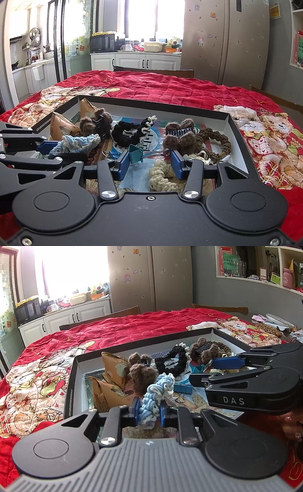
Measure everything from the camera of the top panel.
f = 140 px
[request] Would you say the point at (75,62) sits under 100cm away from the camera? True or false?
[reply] False
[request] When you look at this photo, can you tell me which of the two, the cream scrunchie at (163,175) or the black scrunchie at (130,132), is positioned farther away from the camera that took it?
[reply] Looks like the black scrunchie.
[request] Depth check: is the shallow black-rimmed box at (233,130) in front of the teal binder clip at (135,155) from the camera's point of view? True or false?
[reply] False
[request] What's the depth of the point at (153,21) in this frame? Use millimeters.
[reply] That's 1840mm.
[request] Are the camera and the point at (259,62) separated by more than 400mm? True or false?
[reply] True
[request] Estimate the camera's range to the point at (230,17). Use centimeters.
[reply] That's 91.2cm.
